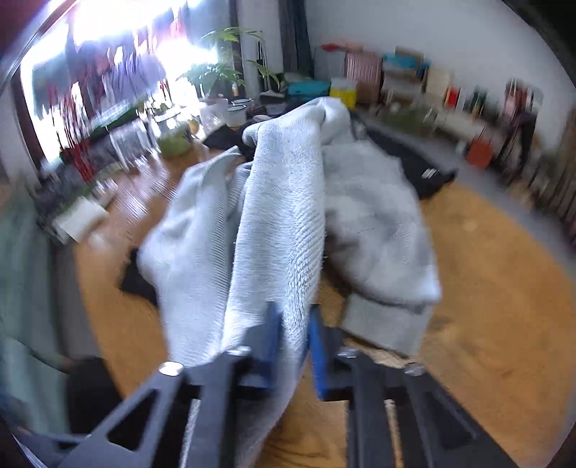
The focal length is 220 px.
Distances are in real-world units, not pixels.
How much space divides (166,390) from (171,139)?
2.100 ft

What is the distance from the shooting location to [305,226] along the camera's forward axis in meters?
0.15

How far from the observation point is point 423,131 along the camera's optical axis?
1551 millimetres

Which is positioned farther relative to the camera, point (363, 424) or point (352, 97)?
point (352, 97)

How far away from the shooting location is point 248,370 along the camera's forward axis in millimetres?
76

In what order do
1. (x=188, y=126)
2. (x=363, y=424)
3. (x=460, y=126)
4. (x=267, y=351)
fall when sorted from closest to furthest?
(x=363, y=424), (x=267, y=351), (x=188, y=126), (x=460, y=126)

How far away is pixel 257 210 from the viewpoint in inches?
6.18

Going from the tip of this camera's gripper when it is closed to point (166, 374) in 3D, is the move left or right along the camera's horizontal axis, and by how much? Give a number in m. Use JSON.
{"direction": "left", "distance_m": 0.046}

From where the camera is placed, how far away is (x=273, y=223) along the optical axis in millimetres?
153

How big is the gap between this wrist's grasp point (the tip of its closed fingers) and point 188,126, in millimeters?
622

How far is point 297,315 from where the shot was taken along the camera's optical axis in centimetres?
11.9

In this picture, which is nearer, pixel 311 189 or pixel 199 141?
pixel 311 189

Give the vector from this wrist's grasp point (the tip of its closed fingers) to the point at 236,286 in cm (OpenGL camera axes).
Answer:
(-3.5, 1.3, -0.6)

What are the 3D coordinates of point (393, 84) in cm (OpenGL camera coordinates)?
(105.1, 168.8, -157.6)

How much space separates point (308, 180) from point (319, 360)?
5.22 inches

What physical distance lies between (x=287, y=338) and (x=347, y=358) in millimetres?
43

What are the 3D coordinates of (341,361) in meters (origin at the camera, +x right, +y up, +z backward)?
(0.020, -0.043, -0.076)

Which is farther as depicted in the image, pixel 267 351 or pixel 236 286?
pixel 236 286

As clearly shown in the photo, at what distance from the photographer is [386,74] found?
153.6 centimetres

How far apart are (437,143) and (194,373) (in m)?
2.49

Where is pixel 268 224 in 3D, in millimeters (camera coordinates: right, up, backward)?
(-15, 18, -153)

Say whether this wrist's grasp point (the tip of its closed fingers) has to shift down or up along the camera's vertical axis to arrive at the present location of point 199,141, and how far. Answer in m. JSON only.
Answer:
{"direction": "up", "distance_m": 0.386}

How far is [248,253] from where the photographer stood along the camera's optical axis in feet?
0.47

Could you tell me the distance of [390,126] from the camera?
1786 millimetres

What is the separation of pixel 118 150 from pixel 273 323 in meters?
0.64

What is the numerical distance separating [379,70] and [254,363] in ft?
9.02

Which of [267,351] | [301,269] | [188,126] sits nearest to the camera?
[267,351]
